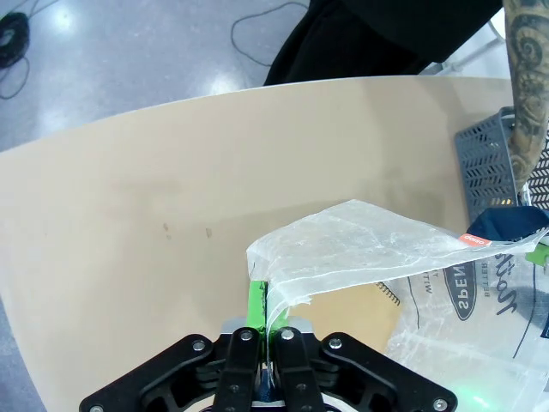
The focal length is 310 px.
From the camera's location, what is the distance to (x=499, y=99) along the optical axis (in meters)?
0.522

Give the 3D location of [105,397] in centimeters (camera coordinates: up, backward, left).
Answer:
(-5.3, -6.8, 4.8)

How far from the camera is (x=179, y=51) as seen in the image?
4.393ft

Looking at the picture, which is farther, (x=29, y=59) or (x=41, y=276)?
(x=29, y=59)

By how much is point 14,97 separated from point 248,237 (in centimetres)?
171.9

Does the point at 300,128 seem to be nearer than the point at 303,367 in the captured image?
No

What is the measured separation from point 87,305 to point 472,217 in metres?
0.624

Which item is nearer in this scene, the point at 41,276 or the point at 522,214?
the point at 522,214

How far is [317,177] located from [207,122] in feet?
0.573

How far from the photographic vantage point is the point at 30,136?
121.9 centimetres

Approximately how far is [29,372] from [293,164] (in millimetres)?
559

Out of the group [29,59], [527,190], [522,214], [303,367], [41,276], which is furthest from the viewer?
[29,59]

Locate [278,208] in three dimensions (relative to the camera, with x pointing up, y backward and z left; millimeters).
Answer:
(3, -430, -6)

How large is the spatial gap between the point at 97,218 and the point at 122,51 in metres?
1.320

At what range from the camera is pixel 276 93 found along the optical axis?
433 millimetres

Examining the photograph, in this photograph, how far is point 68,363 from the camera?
14.49 inches

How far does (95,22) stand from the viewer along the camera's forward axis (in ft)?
4.185

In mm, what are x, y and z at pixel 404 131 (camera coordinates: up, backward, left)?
(128, -469, -212)

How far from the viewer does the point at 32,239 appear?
1.200 ft

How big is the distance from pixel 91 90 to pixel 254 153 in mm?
1313

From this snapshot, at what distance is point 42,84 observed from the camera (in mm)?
1226

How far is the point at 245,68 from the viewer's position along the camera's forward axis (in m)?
1.383

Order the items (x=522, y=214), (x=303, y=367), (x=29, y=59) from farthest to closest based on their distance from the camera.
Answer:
(x=29, y=59) > (x=522, y=214) > (x=303, y=367)
